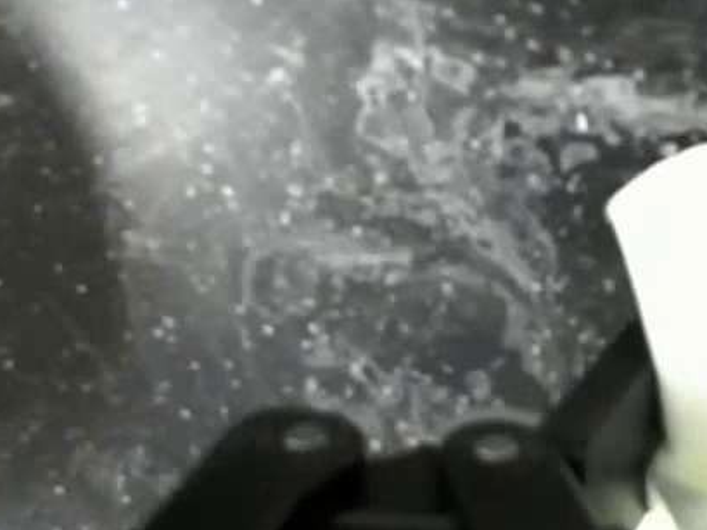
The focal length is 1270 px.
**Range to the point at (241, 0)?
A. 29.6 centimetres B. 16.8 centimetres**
B.

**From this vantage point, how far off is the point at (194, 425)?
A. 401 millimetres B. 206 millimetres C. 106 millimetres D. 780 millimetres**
B.

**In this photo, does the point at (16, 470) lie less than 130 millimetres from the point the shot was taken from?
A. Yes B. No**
B.

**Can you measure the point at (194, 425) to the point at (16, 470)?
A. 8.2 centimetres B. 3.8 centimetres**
B.

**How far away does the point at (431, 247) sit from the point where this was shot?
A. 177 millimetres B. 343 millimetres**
A.

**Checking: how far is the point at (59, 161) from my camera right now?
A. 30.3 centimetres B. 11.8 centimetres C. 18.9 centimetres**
C.

